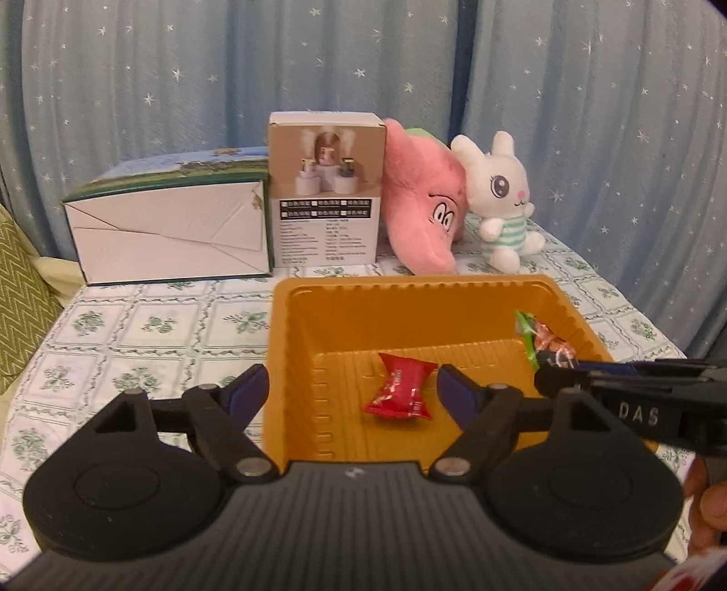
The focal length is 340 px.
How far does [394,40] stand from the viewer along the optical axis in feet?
1.546

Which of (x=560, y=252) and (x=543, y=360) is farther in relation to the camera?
(x=560, y=252)

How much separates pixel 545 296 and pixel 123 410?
13.23 inches

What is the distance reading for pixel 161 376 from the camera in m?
0.262

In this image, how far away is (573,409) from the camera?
77 mm

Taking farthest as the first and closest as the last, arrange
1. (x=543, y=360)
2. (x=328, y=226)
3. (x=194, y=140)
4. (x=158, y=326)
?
(x=194, y=140) → (x=328, y=226) → (x=158, y=326) → (x=543, y=360)

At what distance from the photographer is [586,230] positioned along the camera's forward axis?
689mm

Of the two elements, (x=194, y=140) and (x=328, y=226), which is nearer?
(x=328, y=226)

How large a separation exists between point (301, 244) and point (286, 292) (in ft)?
0.513

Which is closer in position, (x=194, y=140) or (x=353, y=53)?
(x=353, y=53)

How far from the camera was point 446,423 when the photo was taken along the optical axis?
0.242 meters

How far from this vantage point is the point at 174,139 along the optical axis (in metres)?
0.614

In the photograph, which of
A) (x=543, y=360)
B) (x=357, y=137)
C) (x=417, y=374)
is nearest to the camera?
(x=543, y=360)

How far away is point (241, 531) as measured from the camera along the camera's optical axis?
42 millimetres

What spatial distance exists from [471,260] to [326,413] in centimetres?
31.5

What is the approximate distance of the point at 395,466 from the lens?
0.060 meters

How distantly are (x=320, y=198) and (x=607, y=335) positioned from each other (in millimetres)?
396

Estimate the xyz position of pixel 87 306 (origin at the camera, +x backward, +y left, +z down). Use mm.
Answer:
(-324, 329, 23)

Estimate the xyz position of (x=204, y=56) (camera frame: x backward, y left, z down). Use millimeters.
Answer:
(-519, 301, -467)

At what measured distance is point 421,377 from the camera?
0.822 feet

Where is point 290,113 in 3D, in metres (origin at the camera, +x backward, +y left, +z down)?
(-0.370, 0.077, -0.212)

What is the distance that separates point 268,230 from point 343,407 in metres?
0.219

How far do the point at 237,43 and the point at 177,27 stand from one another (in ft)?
0.461
